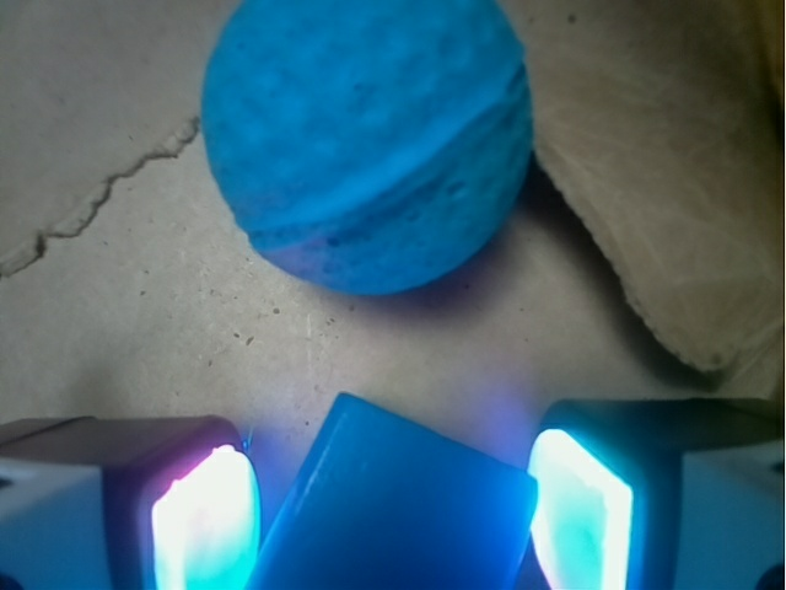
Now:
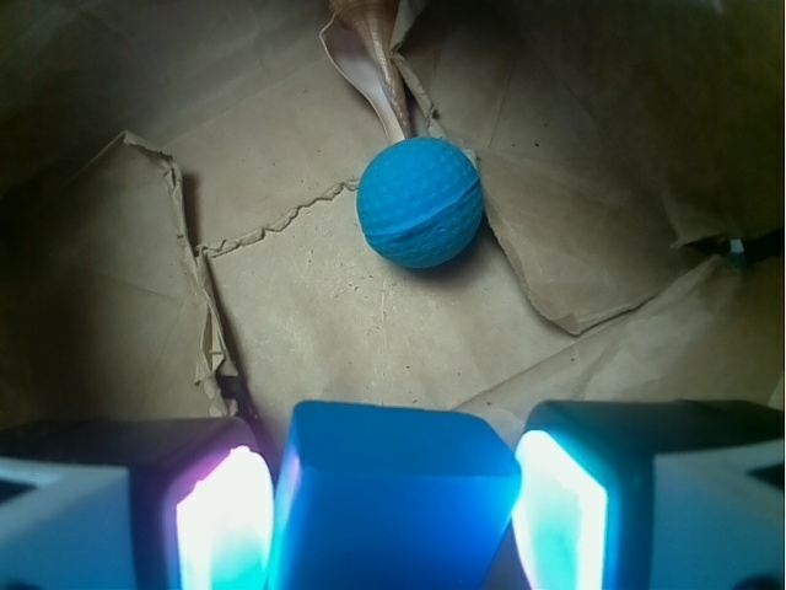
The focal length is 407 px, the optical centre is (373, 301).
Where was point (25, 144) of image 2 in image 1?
out of view
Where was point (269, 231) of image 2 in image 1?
[54, 239]
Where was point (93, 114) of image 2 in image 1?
out of view
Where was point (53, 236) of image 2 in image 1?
out of view
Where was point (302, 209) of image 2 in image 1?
[119, 183]
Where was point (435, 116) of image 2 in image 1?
out of view
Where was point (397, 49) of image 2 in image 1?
out of view
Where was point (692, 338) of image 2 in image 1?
out of view
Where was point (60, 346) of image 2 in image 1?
out of view
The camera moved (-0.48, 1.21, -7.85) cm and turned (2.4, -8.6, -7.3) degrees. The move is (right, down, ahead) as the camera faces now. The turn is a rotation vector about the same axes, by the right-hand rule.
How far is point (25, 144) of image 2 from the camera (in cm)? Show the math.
Same point in image 1: out of view, so can't triangulate
Depth by eye ≈ 15.7 cm
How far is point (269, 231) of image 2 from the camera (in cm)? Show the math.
Same point in image 1: (54, 239)
Lens distortion: too large to triangulate
Depth by eye ≈ 15.6 cm
